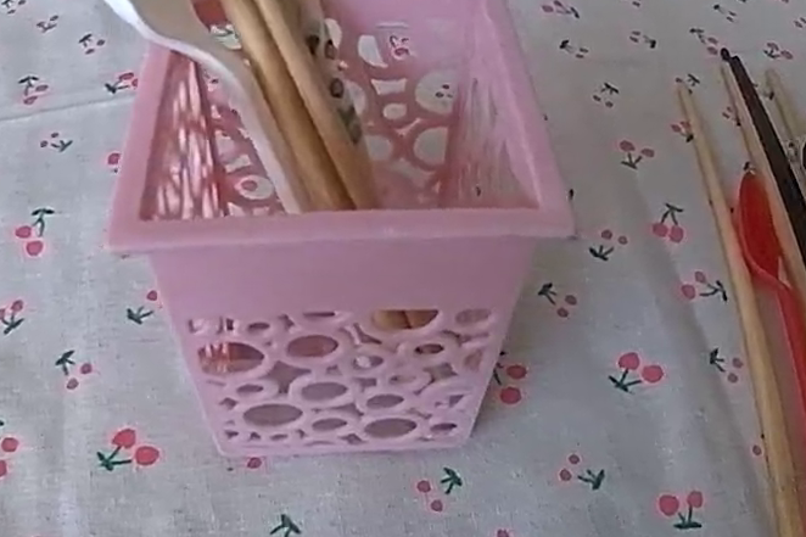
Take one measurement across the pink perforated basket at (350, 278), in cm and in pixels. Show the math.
Physical size ≈ 7.3 cm
Edge pixels: (156, 287), (554, 162)
Apparent size = √((554 - 156)² + (287 - 162)²) = 417 px
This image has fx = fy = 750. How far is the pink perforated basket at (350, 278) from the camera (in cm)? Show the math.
Distance from the camera = focal length × physical size / apparent size = 750 × 7.3 / 417 = 13.1 cm
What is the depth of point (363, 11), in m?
0.154
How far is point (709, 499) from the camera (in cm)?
19.6
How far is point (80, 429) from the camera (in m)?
0.204
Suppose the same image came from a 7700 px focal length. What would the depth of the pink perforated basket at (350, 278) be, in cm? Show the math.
Distance from the camera = focal length × physical size / apparent size = 7700 × 7.3 / 417 = 134.8 cm
